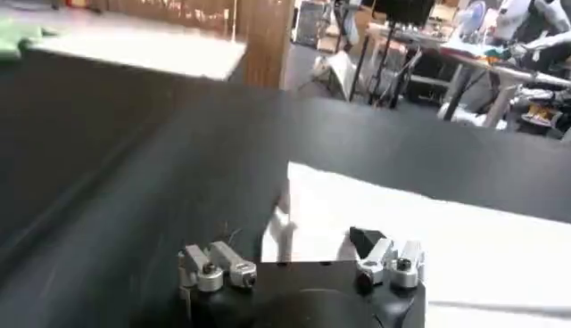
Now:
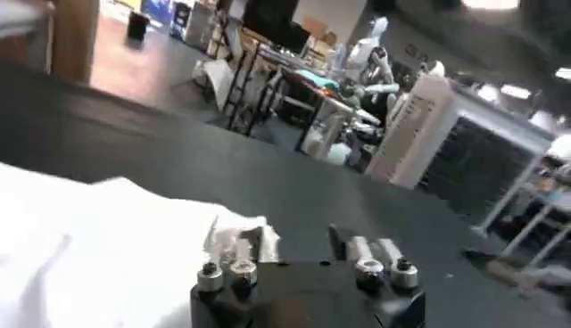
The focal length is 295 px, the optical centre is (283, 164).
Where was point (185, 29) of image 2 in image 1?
[294, 30]
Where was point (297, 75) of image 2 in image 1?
[442, 49]
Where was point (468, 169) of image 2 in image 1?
out of view
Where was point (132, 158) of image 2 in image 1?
[432, 163]
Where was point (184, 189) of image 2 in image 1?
[500, 190]
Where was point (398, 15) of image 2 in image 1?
out of view
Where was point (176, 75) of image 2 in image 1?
[299, 76]
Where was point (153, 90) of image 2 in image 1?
hidden
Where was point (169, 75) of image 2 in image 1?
[293, 77]
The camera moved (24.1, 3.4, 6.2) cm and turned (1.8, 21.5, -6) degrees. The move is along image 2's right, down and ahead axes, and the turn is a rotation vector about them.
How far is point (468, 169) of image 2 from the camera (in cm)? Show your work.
Same point in image 1: out of view, so can't triangulate
Estimated depth ≈ 145.6 cm
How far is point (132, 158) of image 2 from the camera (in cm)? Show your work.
Same point in image 1: (432, 163)
Lens distortion: small
Without the rotation = (432, 163) rotated by (-1.8, -21.5, 6) degrees = (310, 181)
Parallax in x = 310 − 132 = 178 px
Pixels from centre = 310 − 283 = 27 px
Depth = (focal length × move right − pixels from centre × move ahead) / parallax = (295 × 24.1 − 27 × 6.2) / 178 = (7109.5 − 167.4) / 178 = 6942.1 / 178 = 39.0 cm
